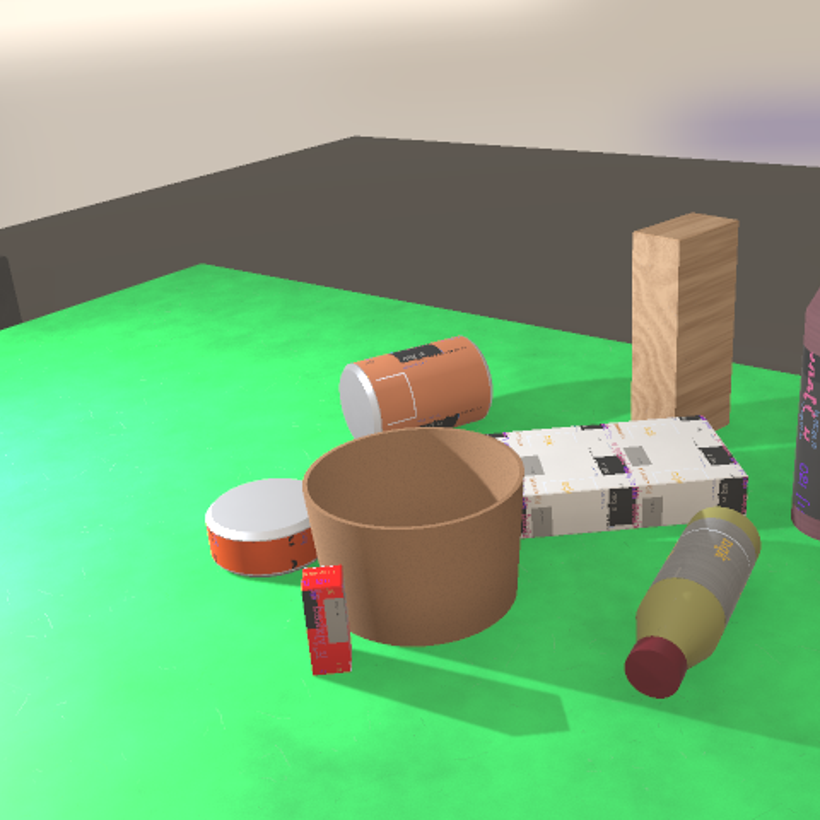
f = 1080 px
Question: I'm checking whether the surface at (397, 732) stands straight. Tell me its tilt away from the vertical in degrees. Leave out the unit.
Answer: 90

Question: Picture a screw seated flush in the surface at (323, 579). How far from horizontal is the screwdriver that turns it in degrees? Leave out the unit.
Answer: 88

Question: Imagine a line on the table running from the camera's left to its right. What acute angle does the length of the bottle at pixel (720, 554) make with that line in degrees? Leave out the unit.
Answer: 61

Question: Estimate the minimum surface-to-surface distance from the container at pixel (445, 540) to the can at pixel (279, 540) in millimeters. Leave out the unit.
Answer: 18

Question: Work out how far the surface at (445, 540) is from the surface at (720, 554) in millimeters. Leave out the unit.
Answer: 161

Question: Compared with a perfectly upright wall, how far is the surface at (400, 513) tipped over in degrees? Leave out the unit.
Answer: 5

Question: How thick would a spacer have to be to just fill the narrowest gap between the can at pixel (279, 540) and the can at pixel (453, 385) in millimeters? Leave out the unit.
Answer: 98

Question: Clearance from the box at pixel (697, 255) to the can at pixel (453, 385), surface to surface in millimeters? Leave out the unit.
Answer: 114

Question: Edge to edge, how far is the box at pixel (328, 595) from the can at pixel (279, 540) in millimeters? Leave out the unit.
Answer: 89

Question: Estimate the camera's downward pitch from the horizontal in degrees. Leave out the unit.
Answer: 23

